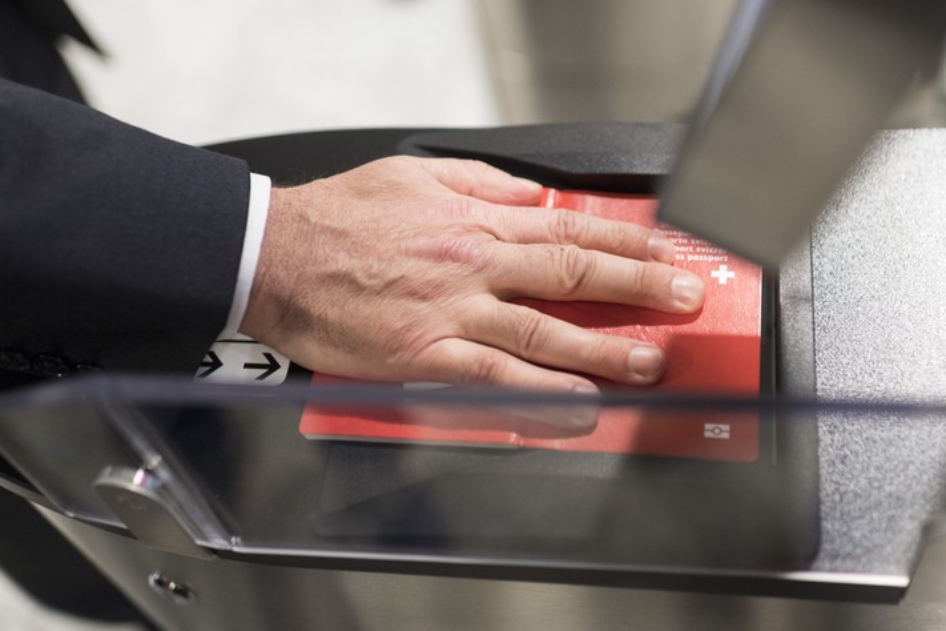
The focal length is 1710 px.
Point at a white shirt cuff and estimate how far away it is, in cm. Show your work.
Position in the image: (249, 250)
Edges: (229, 337), (265, 176)
Size in the image = √((265 - 229)² + (337 - 176)²) = 165 px
Physical size ≈ 6.8 cm
Depth = focal length · physical size / size in the image = 1710 · 6.8 / 165 = 70.5 cm
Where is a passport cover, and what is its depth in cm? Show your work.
Position in the image: (619, 429)
Edges: (304, 433), (759, 325)
Size in the image = √((759 - 304)² + (433 - 325)²) = 468 px
Physical size ≈ 17.5 cm
Depth = focal length · physical size / size in the image = 1710 · 17.5 / 468 = 63.9 cm
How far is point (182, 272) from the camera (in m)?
0.69
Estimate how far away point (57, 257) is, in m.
0.68
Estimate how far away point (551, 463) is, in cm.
61.4
